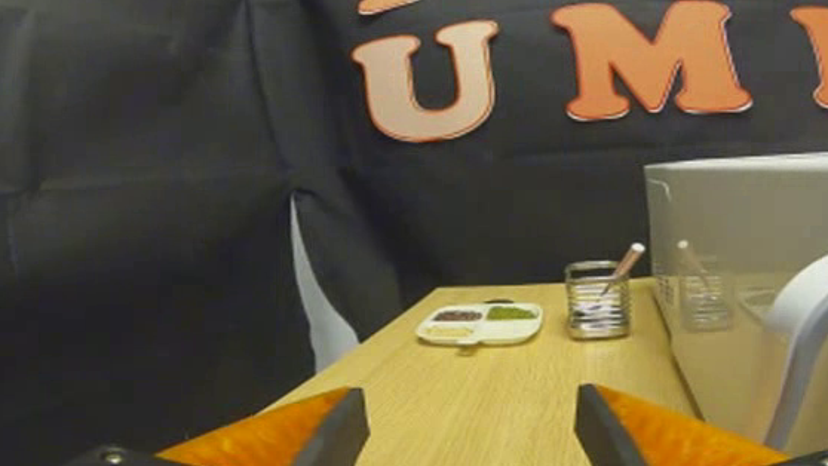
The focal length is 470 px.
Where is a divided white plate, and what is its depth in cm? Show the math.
Pixel: (481, 322)
Edge pixels: (420, 323), (542, 323)
Size in pixels = 542 - 420 = 122 px
Real size ~ 16.9 cm
Depth = focal length * real size / size in pixels = 470 * 16.9 / 122 = 65.1 cm
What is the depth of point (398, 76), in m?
1.005
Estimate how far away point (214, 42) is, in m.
0.991
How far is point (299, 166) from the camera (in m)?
1.104
